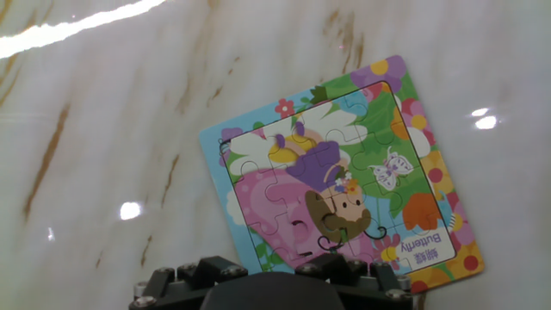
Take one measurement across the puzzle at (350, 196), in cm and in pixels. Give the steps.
Real size ≈ 14.6 cm
Opposite edges: (236, 241), (442, 161)
Apparent size = sqrt((442 - 236)^2 + (241 - 161)^2) = 221 px
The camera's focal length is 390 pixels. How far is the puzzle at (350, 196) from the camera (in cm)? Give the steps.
Distance = focal length * real size / apparent size = 390 * 14.6 / 221 = 25.8 cm
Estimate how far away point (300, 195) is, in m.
0.260
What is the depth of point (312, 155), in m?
0.261
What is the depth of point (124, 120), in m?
0.284
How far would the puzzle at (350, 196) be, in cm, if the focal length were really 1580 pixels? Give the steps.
Distance = focal length * real size / apparent size = 1580 * 14.6 / 221 = 104.4 cm
